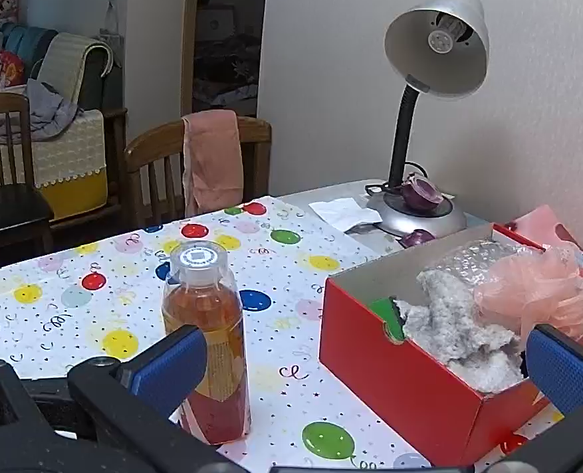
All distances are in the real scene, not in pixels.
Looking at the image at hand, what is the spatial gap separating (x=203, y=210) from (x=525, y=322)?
1020mm

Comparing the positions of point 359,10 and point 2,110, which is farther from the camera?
point 2,110

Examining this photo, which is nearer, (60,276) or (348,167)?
(60,276)

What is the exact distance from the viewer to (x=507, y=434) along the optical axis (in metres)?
0.418

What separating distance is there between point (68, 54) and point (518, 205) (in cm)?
207.0

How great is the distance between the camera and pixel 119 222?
2.244 m

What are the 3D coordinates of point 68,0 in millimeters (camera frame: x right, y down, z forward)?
(-1394, -1370, 2549)

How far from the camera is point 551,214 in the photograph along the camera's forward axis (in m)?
0.786

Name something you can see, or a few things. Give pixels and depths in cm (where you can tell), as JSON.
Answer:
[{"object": "pink mesh puff", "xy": [538, 292]}, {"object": "red box", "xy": [405, 385], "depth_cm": 42.1}, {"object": "desk lamp", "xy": [403, 135], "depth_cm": 84.0}, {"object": "grey-white fuzzy cloth", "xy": [459, 325], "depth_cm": 42.8}]

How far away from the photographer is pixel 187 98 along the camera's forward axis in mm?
2355

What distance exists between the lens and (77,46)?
79.31 inches

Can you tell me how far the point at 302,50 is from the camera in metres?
1.214

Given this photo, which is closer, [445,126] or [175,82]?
[445,126]

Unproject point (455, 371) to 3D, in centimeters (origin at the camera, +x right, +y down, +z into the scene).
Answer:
(13.7, 11.8, 40.2)

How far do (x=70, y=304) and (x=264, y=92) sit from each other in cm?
93.8

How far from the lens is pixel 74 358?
0.516 metres

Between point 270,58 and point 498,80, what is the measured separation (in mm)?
681

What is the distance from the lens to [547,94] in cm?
77.6
